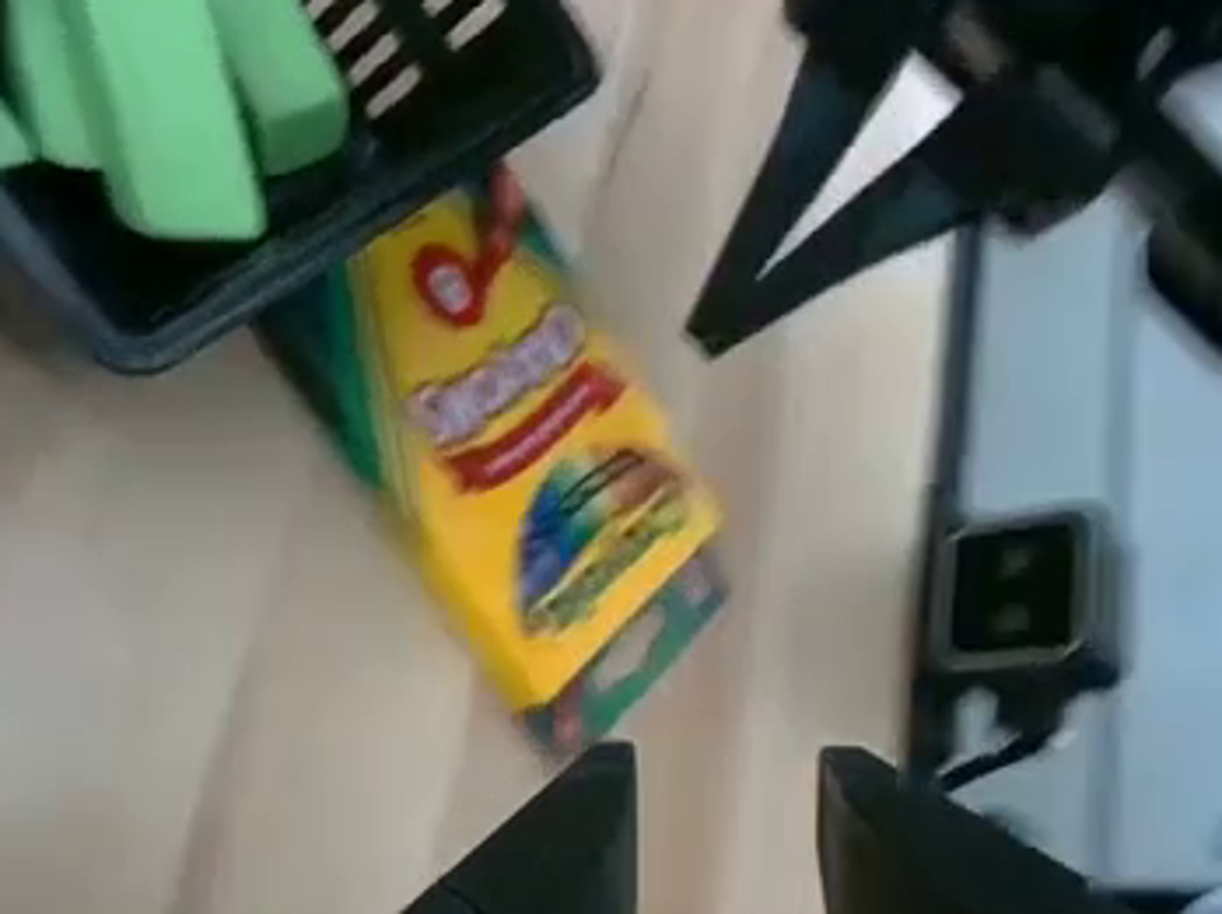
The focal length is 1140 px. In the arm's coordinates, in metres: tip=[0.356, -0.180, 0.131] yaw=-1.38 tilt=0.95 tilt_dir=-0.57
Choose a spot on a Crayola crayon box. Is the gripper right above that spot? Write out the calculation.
Crayola crayon box: at (470, 390)
Spot straight below the gripper: (216, 847)
Gap right in the picture: about 0.035 m
Gap up in the picture: about 0.089 m
Picture right, in the arm's axes = (cos(yaw), sin(yaw)) = (cos(-1.38), sin(-1.38)) = (0.190, -0.982)
Picture up, in the arm's axes = (-sin(yaw), cos(yaw)) = (0.982, 0.190)
Move = gap right * picture right + gap up * picture up = 0.035 * (0.190, -0.982) + 0.089 * (0.982, 0.190) = (0.094, -0.017) m
Goal = tip + move = (0.356, -0.180) + (0.094, -0.017) = (0.450, -0.197) m
Distance to move = sqrt(0.094^2 + (-0.017)^2) = 0.096 m
Lined up (within 0.02 m)? 0.096 >= 0.02, so no
